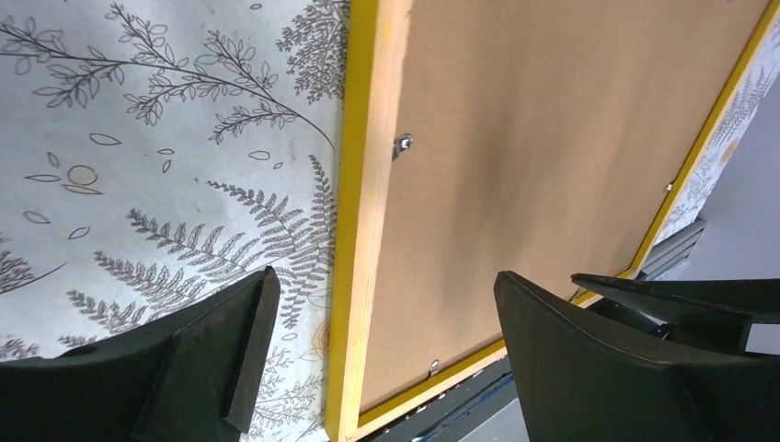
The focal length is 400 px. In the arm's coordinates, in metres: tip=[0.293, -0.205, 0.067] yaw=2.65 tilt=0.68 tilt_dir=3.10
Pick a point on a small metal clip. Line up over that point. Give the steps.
Small metal clip: pixel (402, 143)
Going straight down, the gripper lands at: (315, 208)
Error right in the picture ≈ 0.043 m
Error up in the picture ≈ 0.026 m
Picture right, in the arm's axes = (cos(yaw), sin(yaw)) = (cos(2.65), sin(2.65)) = (-0.882, 0.472)
Picture up, in the arm's axes = (-sin(yaw), cos(yaw)) = (-0.472, -0.882)
Move = error right × picture right + error up × picture up = 0.043 × (-0.882, 0.472) + 0.026 × (-0.472, -0.882) = (-0.050, -0.003) m
Target = tip + move = (0.293, -0.205) + (-0.050, -0.003) = (0.243, -0.208) m
Distance to move = √((-0.050)² + (-0.003)²) = 0.050 m
Lined up to begin with (within 0.02 m)? 0.050 ≥ 0.02, so no
